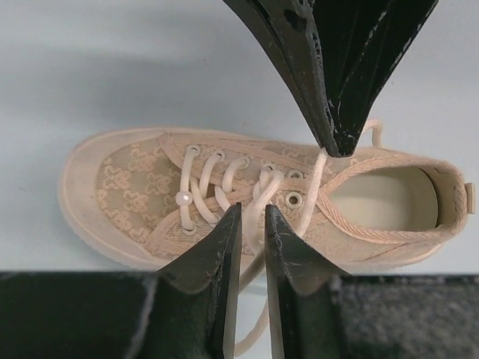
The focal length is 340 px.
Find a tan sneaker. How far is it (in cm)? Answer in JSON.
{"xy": [145, 192], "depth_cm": 21.3}
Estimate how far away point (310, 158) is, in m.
0.192
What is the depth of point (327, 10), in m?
0.120
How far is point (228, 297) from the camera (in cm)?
8.4
